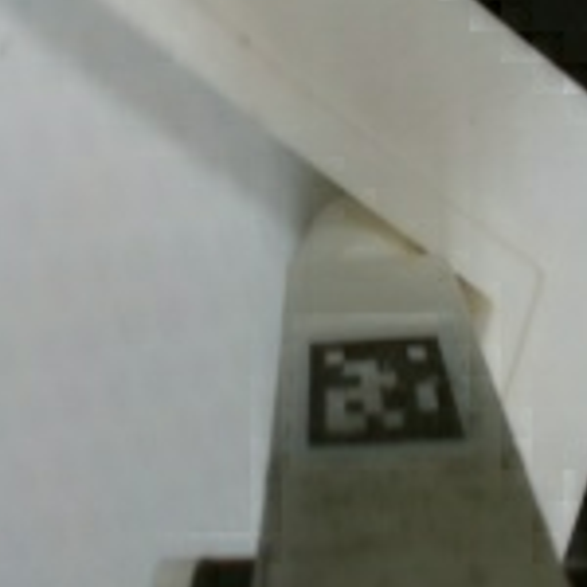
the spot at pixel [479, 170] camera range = 11 cm
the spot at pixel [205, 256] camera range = 14 cm
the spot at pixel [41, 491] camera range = 16 cm
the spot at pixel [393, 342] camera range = 9 cm
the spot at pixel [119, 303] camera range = 15 cm
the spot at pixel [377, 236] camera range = 11 cm
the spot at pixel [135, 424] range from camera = 15 cm
